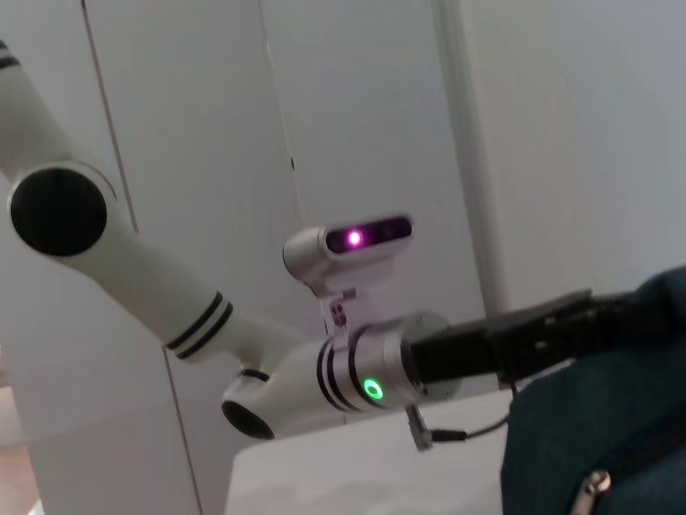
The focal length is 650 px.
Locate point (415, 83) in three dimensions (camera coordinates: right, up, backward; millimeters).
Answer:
(112, 304, -1123)

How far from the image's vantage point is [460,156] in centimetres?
113.6

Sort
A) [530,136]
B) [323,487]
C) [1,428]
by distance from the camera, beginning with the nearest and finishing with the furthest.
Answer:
[323,487] → [530,136] → [1,428]

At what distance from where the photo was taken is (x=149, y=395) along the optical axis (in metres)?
1.289

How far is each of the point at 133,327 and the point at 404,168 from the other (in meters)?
0.603

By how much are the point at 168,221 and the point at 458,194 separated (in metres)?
0.524

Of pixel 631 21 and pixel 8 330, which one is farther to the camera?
pixel 8 330

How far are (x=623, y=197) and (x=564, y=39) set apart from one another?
225 millimetres

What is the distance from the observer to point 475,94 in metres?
1.077

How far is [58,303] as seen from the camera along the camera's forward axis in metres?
1.244

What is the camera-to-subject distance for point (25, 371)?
4.186 feet

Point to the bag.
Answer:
(611,420)

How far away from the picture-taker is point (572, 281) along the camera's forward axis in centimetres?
99.1

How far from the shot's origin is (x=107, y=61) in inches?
45.00

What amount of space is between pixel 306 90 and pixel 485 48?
1.011 feet

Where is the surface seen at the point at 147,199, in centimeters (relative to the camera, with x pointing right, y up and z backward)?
(-36.7, 10.9, -117.8)

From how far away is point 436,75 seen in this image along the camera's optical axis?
1.118 metres

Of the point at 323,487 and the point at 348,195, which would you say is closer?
the point at 323,487
